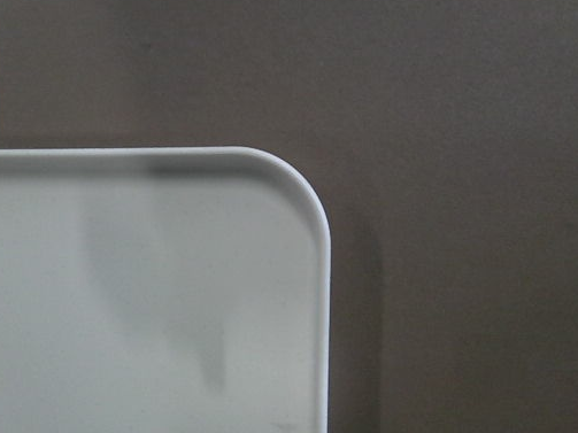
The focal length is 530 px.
What's the camera's distance to the surface at (261,207) in millimeters? A rough figure will do. Say it as you would aloud.
Answer: One hundred ninety-nine millimetres.
In this picture, how far from the camera is the surface at (430,416) in millimeters? A rough figure will do. Say it as you would aloud.
Answer: One hundred ninety-two millimetres.
please estimate depth for the surface at (236,422)
Use millimeters. A rough figure will do. Say it as you would aloud.
Answer: Two hundred six millimetres.
What's the depth of the surface at (215,174) in this frame in millimeters? A rough figure will do. Say it as you would aloud.
Answer: Two hundred three millimetres.
Tell me how far into the scene the surface at (476,36) sits, measured from the camera. Use millimeters. A rough figure will do. Say it as you would aloud.
Answer: One hundred eighty-three millimetres.
Less than 90 millimetres between the lens and the surface at (338,67)?
Answer: No.
